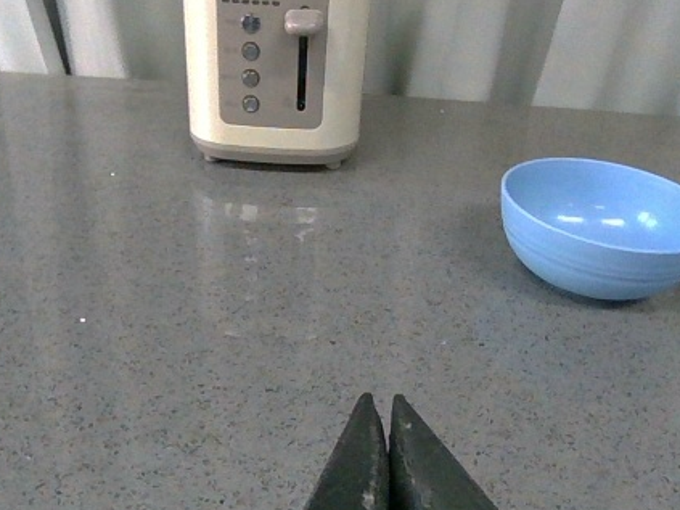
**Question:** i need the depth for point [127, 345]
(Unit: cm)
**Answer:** The camera is 34.3 cm from point [127, 345].

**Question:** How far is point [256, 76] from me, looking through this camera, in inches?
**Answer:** Roughly 19.8 in.

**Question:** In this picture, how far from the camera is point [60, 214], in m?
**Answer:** It's about 0.470 m away.

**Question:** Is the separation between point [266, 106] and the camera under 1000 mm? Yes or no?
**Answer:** Yes

